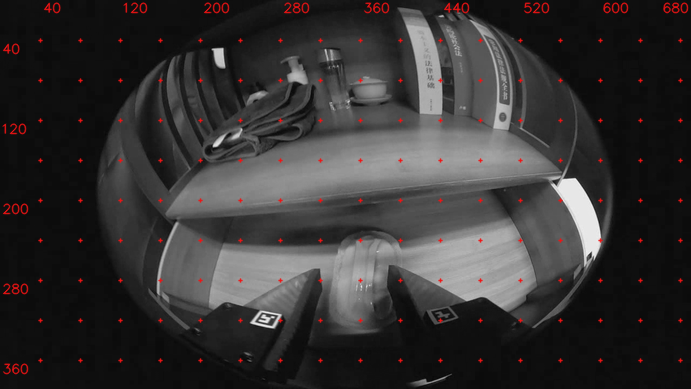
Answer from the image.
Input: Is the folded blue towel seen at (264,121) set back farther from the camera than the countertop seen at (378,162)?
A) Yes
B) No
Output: A
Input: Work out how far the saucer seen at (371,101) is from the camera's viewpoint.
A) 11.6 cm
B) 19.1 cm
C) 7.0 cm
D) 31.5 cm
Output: D
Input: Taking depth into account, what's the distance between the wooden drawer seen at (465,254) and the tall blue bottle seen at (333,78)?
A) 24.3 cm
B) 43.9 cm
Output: B
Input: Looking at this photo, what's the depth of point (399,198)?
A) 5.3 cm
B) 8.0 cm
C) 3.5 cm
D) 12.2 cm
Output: D
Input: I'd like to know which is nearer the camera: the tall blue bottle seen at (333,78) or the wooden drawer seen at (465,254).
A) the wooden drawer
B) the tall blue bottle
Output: A
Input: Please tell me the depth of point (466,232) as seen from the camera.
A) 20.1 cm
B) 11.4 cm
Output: A
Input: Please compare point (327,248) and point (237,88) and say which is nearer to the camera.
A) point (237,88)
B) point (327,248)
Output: B
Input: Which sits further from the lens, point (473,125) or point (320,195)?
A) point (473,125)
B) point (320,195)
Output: A
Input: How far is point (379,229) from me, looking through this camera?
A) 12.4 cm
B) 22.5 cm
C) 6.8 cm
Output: B
